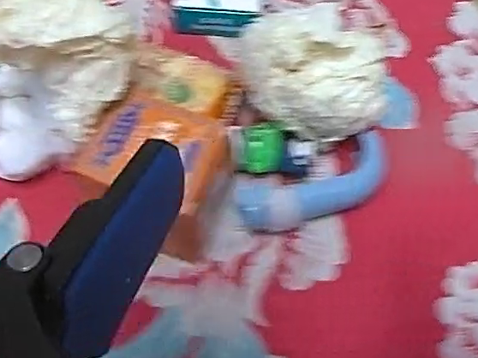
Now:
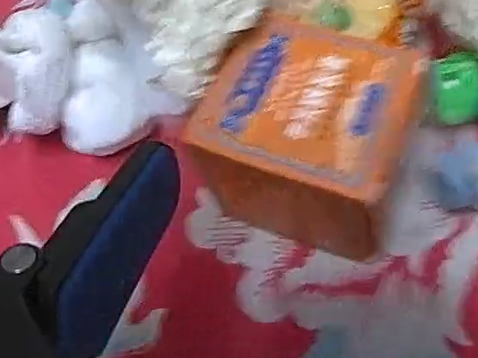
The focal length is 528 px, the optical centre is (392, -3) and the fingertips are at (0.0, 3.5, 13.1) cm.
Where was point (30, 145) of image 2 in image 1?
out of view
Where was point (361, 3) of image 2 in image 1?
[199, 82]
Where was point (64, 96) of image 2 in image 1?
out of view
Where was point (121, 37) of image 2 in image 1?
[30, 96]
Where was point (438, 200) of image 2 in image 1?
[244, 225]
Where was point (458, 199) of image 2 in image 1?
[253, 225]
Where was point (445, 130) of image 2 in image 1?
[253, 176]
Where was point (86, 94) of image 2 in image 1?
[5, 135]
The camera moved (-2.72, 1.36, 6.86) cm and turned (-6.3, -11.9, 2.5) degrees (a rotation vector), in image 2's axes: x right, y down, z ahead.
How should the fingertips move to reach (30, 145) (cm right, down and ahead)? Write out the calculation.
In image 1: out of view, so can't triangulate
Estimated depth ≈ 14.7 cm
Right of the camera ≈ -12.6 cm
Down from the camera ≈ 5.2 cm
Offset = (right, down, depth) - fingertips = (-12.6, 5.2, 14.7) - (0.0, 3.5, 13.1) = (-12.6, 1.7, 1.6) cm
Between the fingers? no
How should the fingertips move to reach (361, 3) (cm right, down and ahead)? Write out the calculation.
In image 1: (199, 82)
Lens distortion: too large to triangulate
Estimated depth ≈ 17.5 cm
Right of the camera = (x - centre x) * depth / focal length = (361 - 392) * 17.5 / 528 = -1.0 cm
Down from the camera = (y - centre y) * depth / focal length = (3 - (-3)) * 17.5 / 528 = 0.2 cm
Offset = (right, down, depth) - fingertips = (-1.0, 0.2, 17.5) - (0.0, 3.5, 13.1) = (-1.0, -3.3, 4.4) cm
Between the fingers? no
